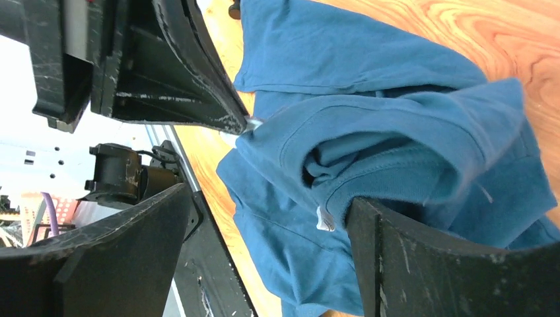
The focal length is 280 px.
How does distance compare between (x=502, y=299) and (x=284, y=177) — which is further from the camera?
(x=284, y=177)

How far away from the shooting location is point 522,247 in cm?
19.2

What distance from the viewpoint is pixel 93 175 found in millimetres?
363

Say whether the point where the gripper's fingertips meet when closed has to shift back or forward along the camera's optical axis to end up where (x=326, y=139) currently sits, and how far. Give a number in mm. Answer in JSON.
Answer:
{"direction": "back", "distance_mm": 19}

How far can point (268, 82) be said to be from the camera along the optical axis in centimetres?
38.2

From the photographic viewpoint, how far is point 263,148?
0.17 meters

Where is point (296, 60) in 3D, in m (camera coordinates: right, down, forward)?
(0.024, -0.120, 0.353)

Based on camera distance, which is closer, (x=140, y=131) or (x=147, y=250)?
(x=147, y=250)

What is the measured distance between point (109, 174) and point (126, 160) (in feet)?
0.10

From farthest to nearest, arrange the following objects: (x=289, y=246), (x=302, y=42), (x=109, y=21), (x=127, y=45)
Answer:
(x=302, y=42) → (x=289, y=246) → (x=127, y=45) → (x=109, y=21)

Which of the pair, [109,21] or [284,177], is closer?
[109,21]

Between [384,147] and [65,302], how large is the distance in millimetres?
122

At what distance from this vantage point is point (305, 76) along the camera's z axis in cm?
33.9

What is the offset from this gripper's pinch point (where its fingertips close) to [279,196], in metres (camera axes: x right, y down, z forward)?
(0.009, 0.028, 0.178)

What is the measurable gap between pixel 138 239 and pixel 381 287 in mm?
84

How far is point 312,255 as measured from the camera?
28.8 centimetres

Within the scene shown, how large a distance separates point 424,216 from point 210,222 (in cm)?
34.7

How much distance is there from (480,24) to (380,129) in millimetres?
220

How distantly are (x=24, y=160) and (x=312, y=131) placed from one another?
0.35m

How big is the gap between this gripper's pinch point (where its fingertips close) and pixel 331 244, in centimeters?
16.1

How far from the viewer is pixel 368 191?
0.12 meters

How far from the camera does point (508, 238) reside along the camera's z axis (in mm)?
181

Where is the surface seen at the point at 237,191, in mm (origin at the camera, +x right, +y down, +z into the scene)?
(-49, 43, 352)

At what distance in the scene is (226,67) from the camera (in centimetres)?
48.0

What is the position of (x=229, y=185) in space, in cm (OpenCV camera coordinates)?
(-6.1, 3.6, 36.1)

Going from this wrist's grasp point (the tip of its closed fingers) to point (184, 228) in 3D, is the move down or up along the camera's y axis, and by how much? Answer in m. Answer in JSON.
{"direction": "down", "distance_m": 0.018}

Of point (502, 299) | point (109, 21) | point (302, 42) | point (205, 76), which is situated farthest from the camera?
point (302, 42)
